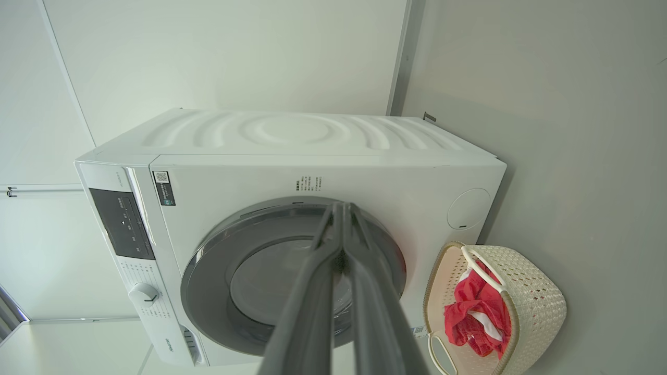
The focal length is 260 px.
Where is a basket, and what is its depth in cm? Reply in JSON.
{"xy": [531, 295], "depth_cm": 39.9}
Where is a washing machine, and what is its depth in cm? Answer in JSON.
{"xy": [214, 185], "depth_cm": 41.3}
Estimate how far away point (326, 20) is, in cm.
80.1
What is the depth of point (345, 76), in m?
0.901
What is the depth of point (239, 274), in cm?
49.2
